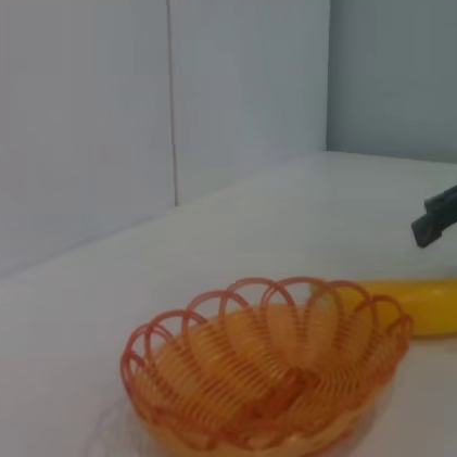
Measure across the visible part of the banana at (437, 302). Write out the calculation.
True size ≈ 3.8 cm
Opposite edges: (436, 281), (439, 336)
Apparent size = sqrt((439 - 436)^2 + (336 - 281)^2) = 55 px
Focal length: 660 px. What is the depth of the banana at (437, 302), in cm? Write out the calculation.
Distance from the camera = focal length * true size / apparent size = 660 * 3.8 / 55 = 45.6 cm
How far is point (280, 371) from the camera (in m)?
0.388
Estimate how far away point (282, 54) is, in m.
0.873
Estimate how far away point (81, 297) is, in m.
0.533
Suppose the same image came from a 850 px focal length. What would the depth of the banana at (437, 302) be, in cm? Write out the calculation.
Distance from the camera = focal length * true size / apparent size = 850 * 3.8 / 55 = 58.7 cm
